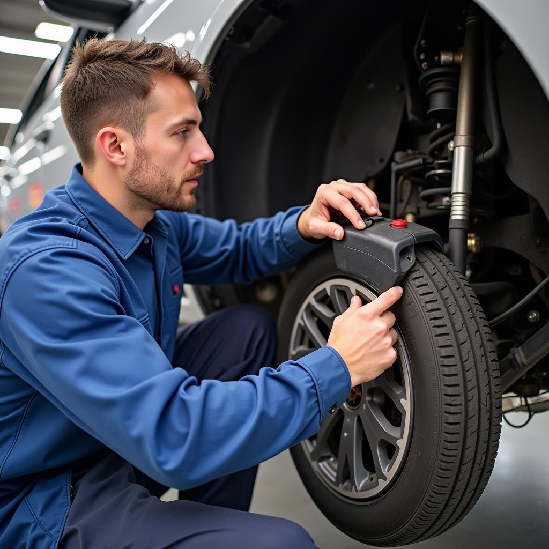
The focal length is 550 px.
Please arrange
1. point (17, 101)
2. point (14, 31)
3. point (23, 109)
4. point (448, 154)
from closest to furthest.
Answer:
1. point (448, 154)
2. point (23, 109)
3. point (14, 31)
4. point (17, 101)

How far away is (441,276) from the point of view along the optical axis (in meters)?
0.98

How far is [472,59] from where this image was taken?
1020 millimetres

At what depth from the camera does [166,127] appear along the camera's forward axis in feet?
3.63

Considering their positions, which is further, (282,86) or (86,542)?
(282,86)

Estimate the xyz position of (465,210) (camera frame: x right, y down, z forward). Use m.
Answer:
(0.36, -0.12, 1.02)

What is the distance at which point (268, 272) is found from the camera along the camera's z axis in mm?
1486

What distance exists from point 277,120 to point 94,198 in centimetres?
71

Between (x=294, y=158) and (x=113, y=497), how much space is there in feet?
3.56

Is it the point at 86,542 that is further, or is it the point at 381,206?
the point at 381,206

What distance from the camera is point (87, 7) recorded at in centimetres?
170

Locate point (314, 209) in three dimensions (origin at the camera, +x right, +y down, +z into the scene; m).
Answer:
(0.09, -0.15, 1.25)

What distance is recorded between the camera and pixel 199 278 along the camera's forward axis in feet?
5.11

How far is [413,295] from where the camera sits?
0.97 meters

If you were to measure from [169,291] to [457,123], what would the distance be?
73 centimetres

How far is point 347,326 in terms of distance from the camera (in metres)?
0.96

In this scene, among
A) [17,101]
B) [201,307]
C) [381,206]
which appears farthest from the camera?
[17,101]

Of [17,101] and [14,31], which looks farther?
[17,101]

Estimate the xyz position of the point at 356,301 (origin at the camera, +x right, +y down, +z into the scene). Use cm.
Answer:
(16, 5, 104)

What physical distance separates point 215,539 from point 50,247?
0.53m

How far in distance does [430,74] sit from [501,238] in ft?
1.23

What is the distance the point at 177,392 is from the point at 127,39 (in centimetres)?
126

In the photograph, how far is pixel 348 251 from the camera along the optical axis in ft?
3.61
